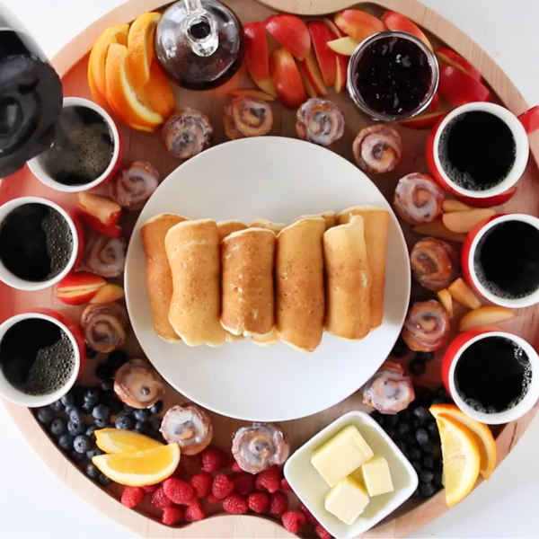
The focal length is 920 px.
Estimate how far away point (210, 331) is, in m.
0.793
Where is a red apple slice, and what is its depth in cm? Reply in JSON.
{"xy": [258, 57], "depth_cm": 82.6}
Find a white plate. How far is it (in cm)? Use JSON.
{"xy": [273, 198], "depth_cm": 82.5}
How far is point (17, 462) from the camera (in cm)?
90.3
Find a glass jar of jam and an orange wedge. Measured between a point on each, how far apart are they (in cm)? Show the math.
Glass jar of jam: pixel (393, 76), depth ≈ 80.6 cm
Orange wedge: pixel (128, 93), depth ≈ 80.6 cm
Offset in the image plane ≈ 23.3 cm
Depth offset = 80.6 − 80.6 = 0.0 cm
Total distance = √(offset in the image plane² + depth offset²) = √(23.3² + 0.0²) = 23.3 cm
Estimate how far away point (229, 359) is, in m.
0.833
